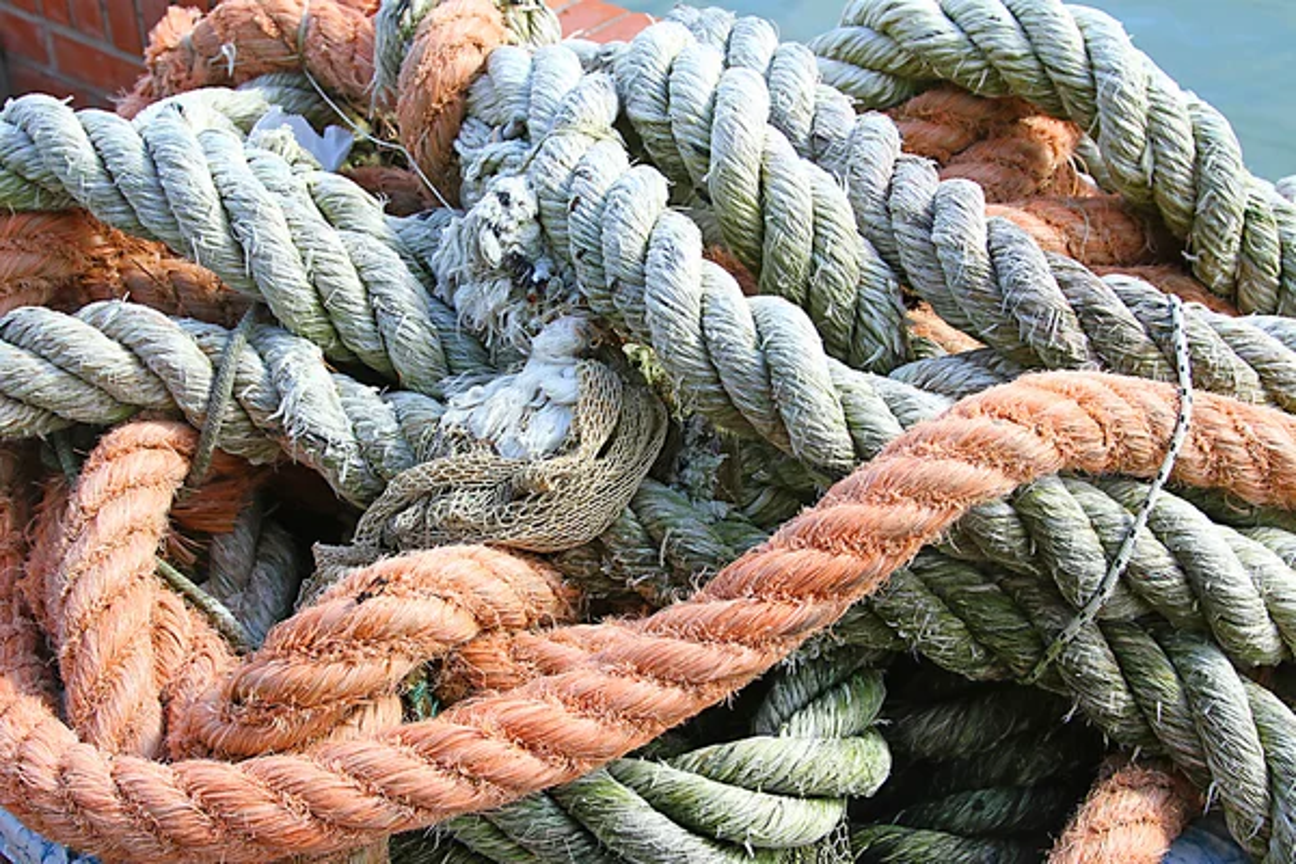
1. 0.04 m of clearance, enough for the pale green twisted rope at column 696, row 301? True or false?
False.
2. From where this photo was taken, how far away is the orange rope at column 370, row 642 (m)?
1.20 m.
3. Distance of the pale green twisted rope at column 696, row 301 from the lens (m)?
1.28 m.
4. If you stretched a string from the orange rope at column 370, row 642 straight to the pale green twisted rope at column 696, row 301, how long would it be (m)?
0.29 m.
